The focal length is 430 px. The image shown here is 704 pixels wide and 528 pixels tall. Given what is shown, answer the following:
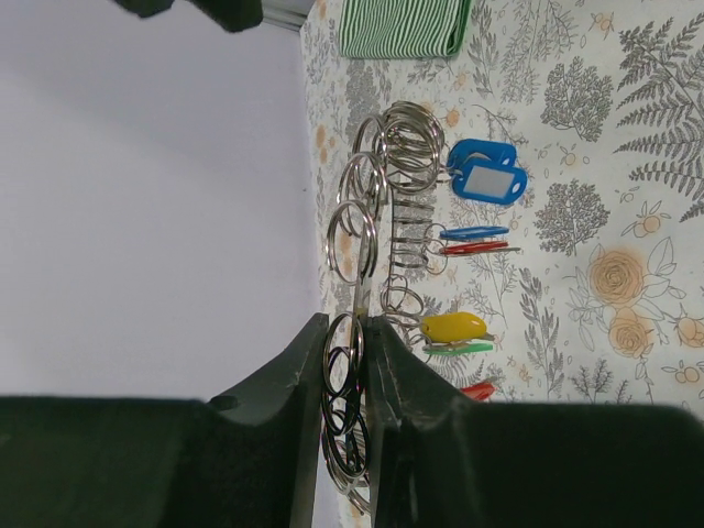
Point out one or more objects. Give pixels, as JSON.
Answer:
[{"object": "keyring", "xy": [373, 251]}]

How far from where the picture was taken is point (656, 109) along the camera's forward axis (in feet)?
0.907

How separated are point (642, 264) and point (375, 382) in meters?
0.274

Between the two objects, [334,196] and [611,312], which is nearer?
[611,312]

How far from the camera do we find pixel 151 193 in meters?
0.691

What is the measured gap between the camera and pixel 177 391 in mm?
656

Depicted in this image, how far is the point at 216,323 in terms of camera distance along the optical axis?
699 millimetres

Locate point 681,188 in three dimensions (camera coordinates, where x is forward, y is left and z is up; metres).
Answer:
(0.264, -0.204, 0.051)

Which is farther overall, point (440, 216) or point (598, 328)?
point (440, 216)

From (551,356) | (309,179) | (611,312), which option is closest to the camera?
(611,312)

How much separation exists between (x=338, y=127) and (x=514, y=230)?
0.408m

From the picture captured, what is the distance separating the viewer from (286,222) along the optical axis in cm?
79.2

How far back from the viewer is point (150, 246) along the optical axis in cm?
67.4

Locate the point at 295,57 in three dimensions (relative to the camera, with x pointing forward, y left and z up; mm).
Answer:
(871, 122, 434)

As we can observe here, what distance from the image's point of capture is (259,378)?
0.088 meters

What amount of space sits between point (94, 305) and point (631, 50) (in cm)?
69.3

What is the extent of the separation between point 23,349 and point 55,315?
0.057 meters

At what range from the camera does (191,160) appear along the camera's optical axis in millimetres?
733
